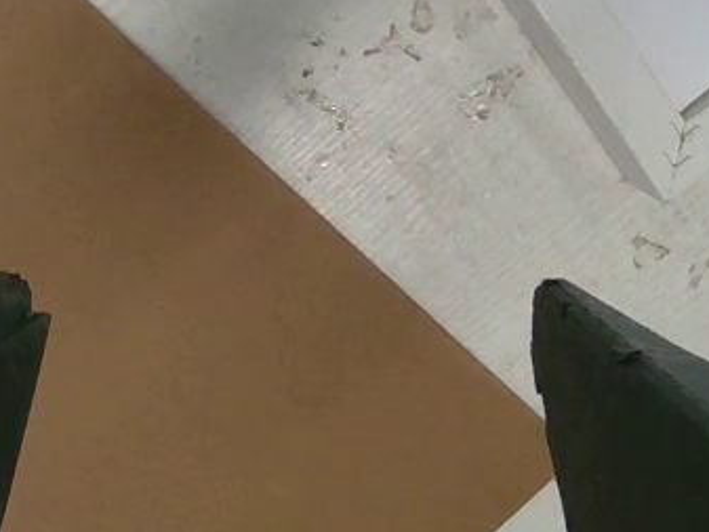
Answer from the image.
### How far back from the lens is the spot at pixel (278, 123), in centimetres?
Maybe 27.2 cm.

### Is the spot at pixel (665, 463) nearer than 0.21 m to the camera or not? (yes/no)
yes

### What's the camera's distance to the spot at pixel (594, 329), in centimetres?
Somewhere near 11.9 cm.

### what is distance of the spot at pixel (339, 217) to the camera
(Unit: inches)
Its depth is about 11.3 in.

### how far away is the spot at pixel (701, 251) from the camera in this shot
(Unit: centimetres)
Estimated at 31.4 cm.

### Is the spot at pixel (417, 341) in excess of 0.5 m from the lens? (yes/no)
no

